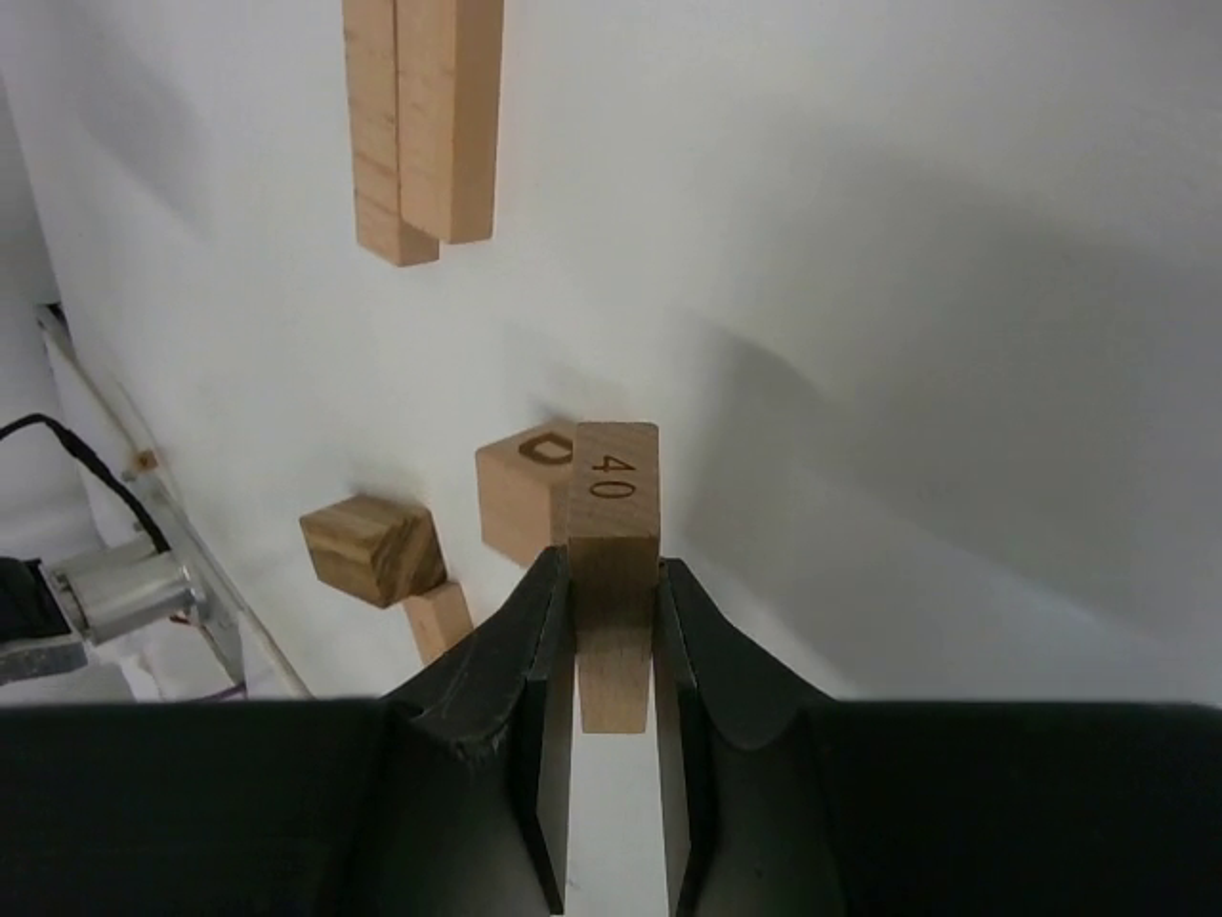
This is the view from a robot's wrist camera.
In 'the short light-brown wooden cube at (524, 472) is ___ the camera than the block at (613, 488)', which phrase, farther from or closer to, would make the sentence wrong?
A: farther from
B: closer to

B

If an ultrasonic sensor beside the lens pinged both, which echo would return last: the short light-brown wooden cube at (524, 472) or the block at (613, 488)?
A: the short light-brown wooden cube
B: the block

A

